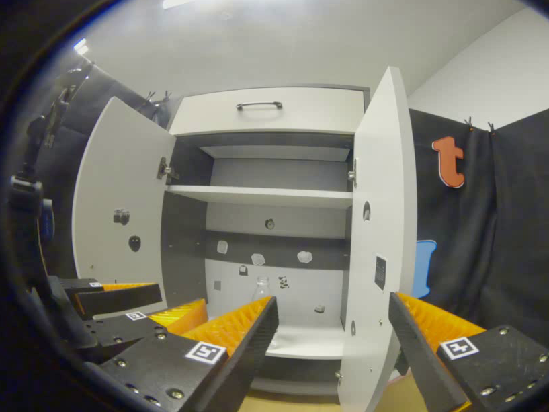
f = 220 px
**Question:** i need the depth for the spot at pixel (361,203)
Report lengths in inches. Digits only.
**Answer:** 13.9

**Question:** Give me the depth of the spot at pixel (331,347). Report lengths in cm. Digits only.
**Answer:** 41.7

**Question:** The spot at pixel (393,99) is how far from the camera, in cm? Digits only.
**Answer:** 19.4

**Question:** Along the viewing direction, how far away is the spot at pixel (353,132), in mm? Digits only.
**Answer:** 428

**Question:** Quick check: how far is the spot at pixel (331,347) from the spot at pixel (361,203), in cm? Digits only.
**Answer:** 41.2

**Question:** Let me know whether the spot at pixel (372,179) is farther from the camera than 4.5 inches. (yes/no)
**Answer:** yes

